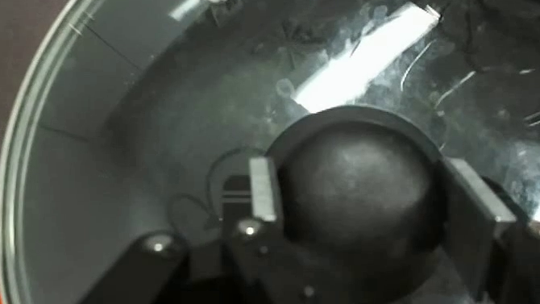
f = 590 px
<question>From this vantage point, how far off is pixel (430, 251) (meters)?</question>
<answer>0.165</answer>
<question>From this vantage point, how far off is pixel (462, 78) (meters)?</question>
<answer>0.201</answer>
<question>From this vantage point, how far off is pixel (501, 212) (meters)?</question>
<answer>0.138</answer>
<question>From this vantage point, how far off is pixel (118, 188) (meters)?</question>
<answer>0.211</answer>
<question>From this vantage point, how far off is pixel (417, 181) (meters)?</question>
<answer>0.164</answer>
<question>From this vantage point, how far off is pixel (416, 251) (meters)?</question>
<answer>0.162</answer>
